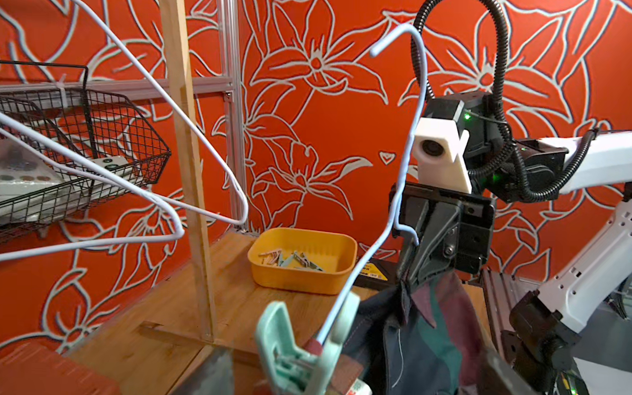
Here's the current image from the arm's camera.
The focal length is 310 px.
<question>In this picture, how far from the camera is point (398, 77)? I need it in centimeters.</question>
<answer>About 70.6 centimeters.</answer>
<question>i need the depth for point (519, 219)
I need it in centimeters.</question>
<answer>About 69.8 centimeters.</answer>
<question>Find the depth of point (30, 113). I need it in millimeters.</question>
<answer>About 478 millimeters.</answer>
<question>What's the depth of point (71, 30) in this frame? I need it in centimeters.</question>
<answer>About 51.9 centimeters.</answer>
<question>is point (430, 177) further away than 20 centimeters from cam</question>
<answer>Yes.</answer>
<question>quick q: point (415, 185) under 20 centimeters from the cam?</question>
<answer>No.</answer>
